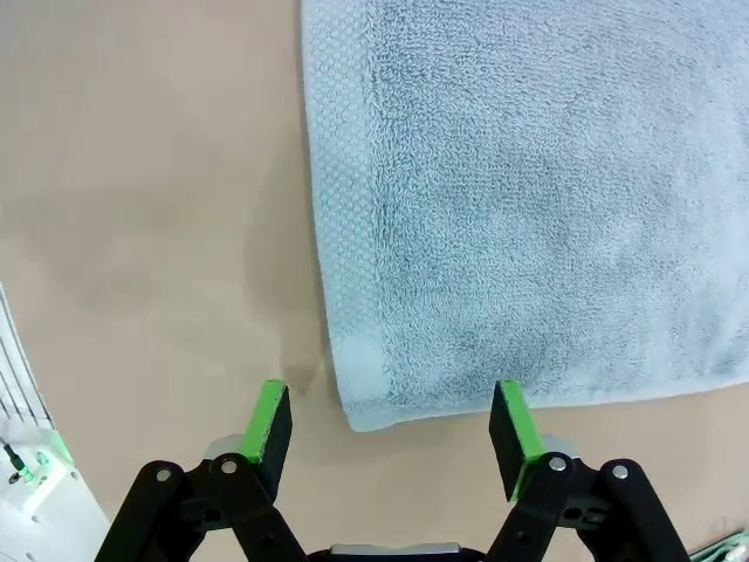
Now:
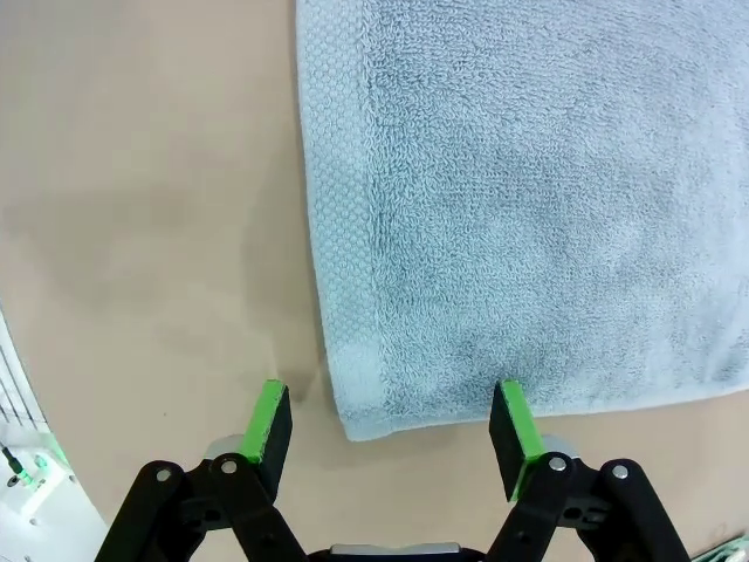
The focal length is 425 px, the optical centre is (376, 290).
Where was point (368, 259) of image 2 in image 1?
[371, 250]
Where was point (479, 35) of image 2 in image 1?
[481, 31]
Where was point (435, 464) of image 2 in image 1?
[438, 455]
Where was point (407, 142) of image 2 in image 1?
[411, 134]
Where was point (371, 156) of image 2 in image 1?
[375, 148]
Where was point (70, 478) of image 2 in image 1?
[72, 474]
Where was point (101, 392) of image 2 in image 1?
[104, 385]
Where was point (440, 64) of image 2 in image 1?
[443, 59]
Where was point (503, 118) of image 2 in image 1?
[505, 112]
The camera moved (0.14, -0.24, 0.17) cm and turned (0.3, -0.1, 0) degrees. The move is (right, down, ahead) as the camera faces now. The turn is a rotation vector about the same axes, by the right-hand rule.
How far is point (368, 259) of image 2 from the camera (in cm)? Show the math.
Match in image 1: (371, 250)
Lens distortion: small
With the camera's turn undone = (371, 250) rotated by (-0.3, 0.1, 0) degrees = (372, 252)
Shift in y = 252 − 259 = -7 px, too small to triangulate
Estimated depth ≈ 13.6 cm
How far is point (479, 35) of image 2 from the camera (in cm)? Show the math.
Match in image 1: (481, 31)
Lens distortion: too large to triangulate
Estimated depth ≈ 10.9 cm
